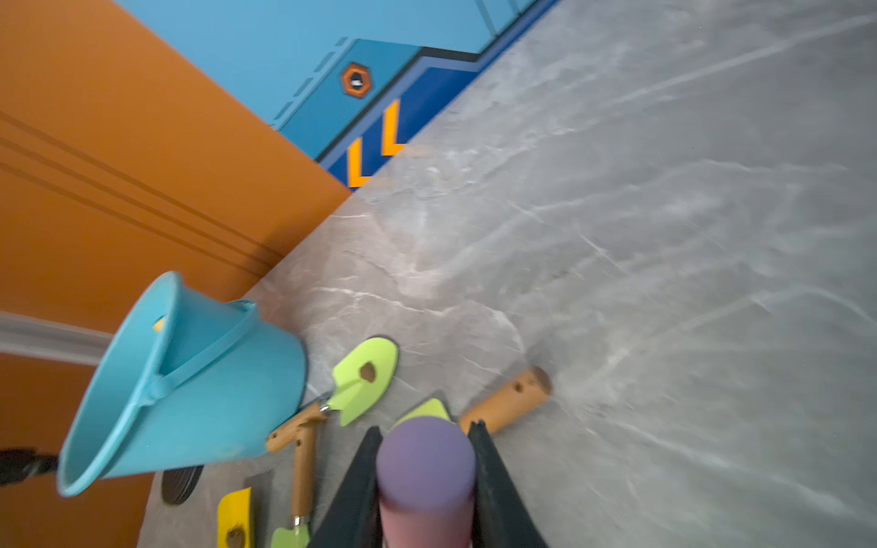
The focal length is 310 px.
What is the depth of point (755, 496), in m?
0.163
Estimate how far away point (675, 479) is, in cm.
18.2
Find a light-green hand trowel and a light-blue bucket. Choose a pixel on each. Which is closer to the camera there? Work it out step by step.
Light-green hand trowel: at (363, 371), depth: about 35.4 cm
Light-blue bucket: at (196, 385), depth: about 30.3 cm
Compare the depths: 30.3 < 35.4
Closer: light-blue bucket
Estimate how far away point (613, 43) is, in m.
0.333
